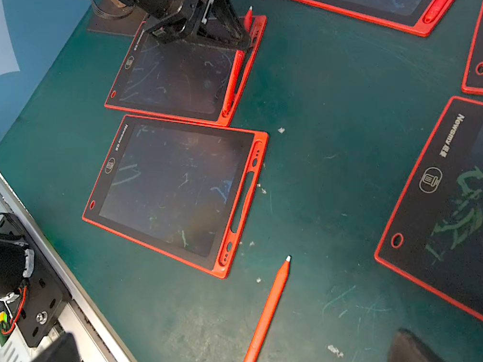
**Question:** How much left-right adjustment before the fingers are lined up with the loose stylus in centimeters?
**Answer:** right: 2.8 cm

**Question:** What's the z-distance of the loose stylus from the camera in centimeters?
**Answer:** about 27.8 cm

